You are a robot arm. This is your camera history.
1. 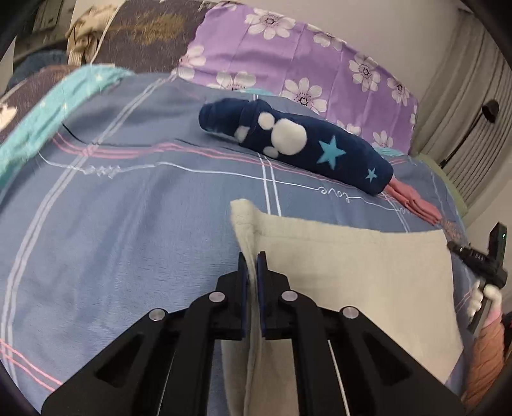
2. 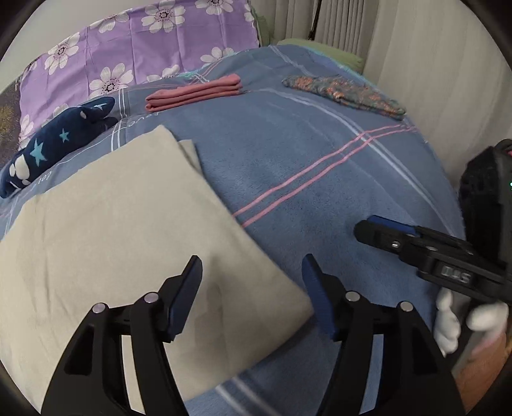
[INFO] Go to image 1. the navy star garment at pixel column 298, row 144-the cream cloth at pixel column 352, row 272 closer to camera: The cream cloth
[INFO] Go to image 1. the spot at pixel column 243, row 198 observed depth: 23 cm
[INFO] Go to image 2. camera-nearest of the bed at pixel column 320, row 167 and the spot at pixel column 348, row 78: The bed at pixel column 320, row 167
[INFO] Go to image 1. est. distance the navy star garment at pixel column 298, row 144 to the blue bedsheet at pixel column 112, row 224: 29 cm
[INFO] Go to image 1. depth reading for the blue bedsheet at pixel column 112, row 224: 17 cm
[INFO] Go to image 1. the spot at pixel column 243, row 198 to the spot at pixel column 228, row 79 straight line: 71 cm
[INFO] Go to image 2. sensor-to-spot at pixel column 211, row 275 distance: 13 cm
